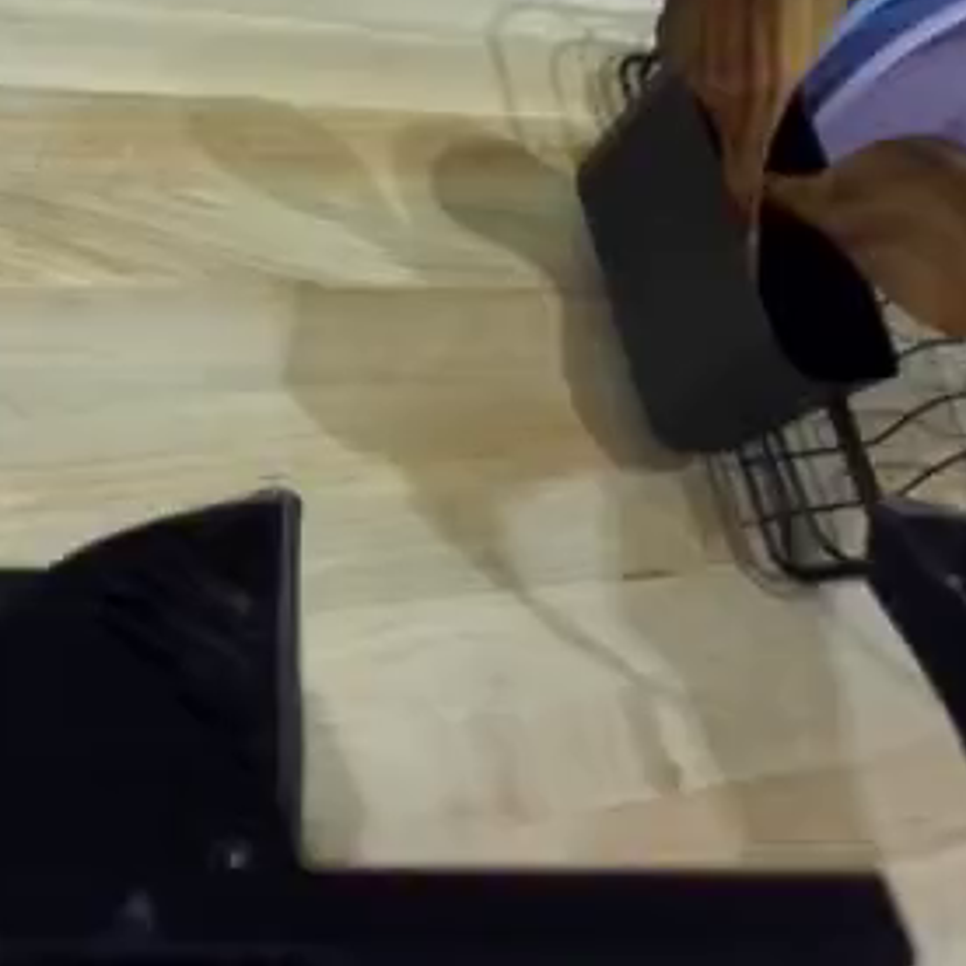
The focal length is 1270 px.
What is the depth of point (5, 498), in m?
0.462
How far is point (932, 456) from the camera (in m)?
0.651
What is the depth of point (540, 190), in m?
0.613
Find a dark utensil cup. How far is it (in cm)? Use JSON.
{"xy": [754, 337], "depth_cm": 46.6}
